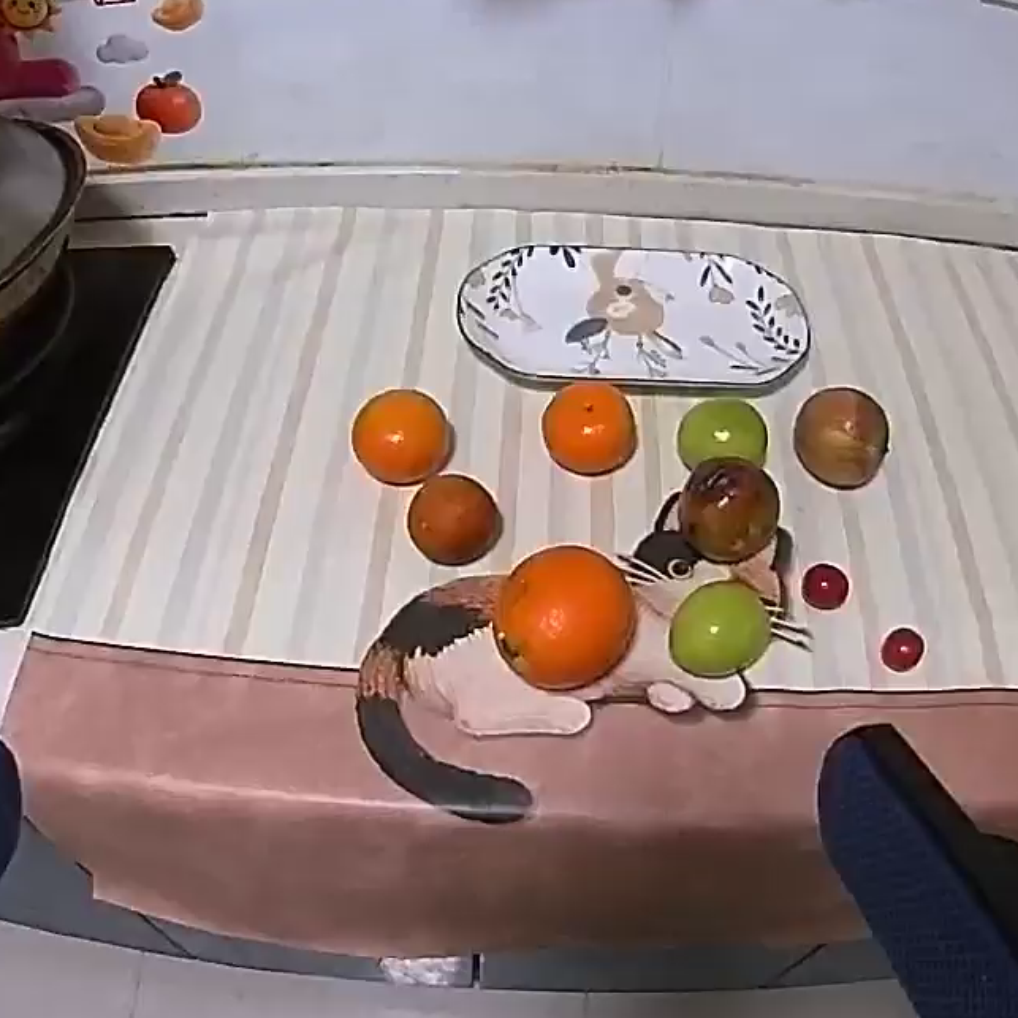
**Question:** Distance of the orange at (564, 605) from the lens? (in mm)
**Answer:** About 520mm.

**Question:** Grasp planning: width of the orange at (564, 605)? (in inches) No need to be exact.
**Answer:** About 3in.

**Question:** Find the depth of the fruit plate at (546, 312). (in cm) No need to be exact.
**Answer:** About 76cm.

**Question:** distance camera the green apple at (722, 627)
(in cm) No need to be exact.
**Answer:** About 53cm.

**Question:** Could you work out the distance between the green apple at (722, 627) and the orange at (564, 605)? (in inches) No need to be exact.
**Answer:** About 4in.

